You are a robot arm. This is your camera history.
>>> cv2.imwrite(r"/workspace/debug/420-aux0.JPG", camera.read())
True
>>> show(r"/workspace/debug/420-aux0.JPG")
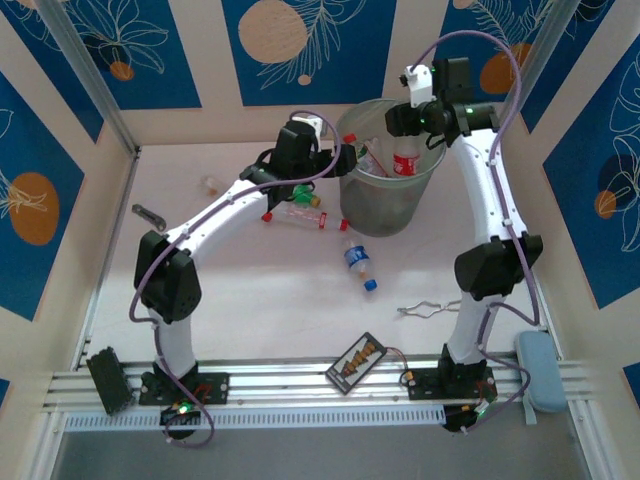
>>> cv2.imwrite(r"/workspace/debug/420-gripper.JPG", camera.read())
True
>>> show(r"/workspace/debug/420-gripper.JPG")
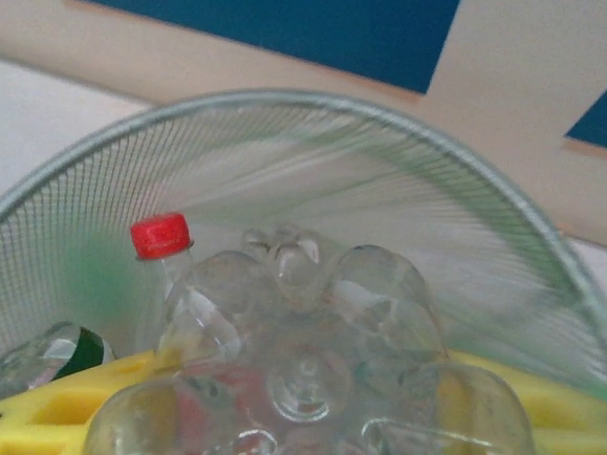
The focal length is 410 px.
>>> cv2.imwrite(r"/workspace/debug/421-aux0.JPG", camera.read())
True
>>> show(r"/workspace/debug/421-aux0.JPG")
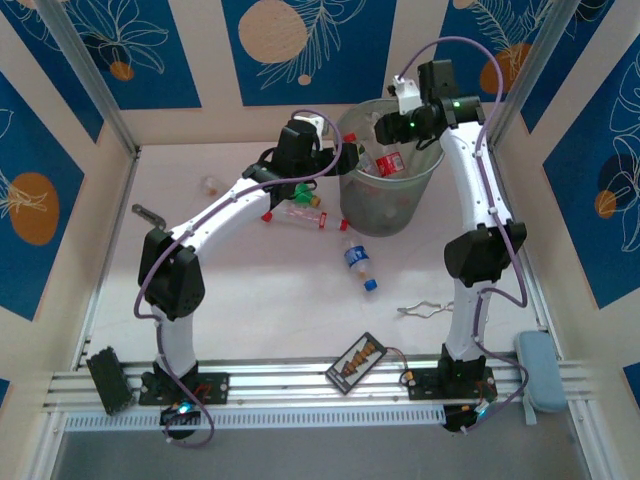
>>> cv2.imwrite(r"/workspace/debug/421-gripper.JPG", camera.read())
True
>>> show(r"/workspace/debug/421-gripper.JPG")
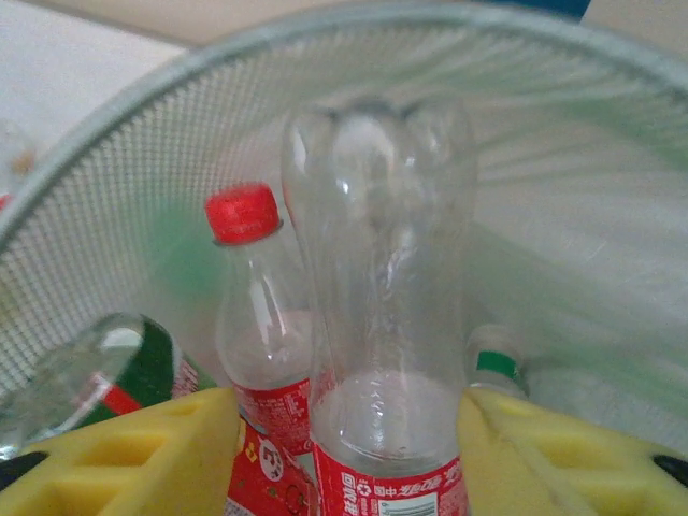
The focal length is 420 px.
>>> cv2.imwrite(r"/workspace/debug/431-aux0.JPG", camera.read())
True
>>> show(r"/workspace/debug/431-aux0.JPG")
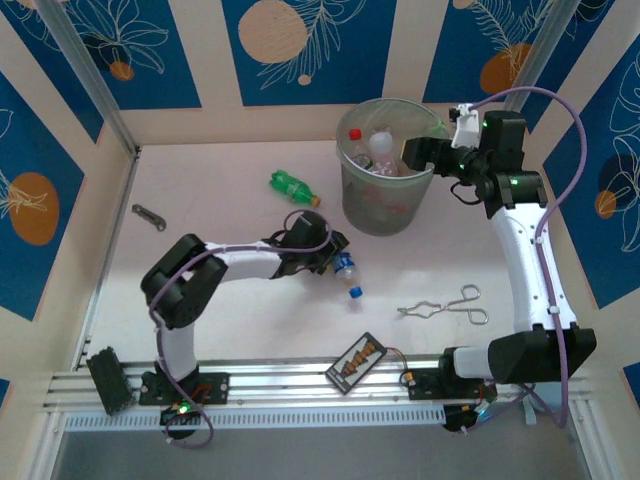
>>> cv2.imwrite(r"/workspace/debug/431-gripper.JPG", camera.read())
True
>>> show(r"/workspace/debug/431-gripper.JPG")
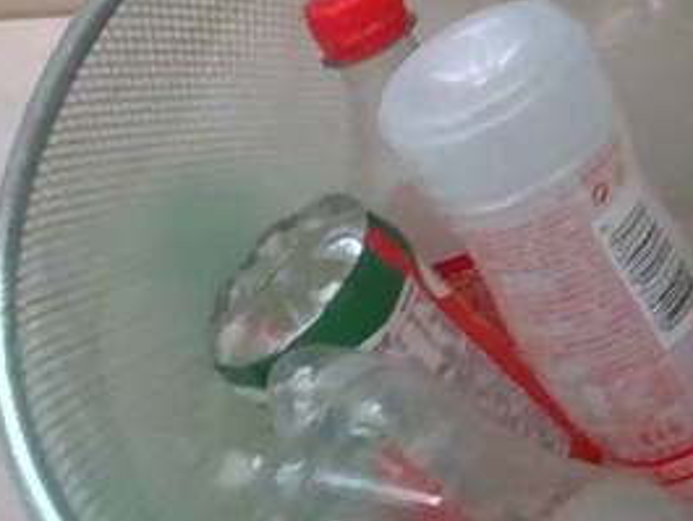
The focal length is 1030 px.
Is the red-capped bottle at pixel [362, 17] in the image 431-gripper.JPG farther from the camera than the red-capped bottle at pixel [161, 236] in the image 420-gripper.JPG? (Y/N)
Y.

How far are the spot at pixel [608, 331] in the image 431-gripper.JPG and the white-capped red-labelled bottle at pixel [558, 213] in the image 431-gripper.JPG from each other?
Approx. 1.4 inches.

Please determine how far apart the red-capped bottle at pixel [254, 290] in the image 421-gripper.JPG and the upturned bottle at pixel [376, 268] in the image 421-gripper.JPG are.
Approx. 2.5 inches.

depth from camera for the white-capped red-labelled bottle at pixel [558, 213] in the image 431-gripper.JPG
Approx. 9.6 inches.

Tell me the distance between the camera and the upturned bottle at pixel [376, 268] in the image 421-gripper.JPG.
Approx. 5.8 inches.

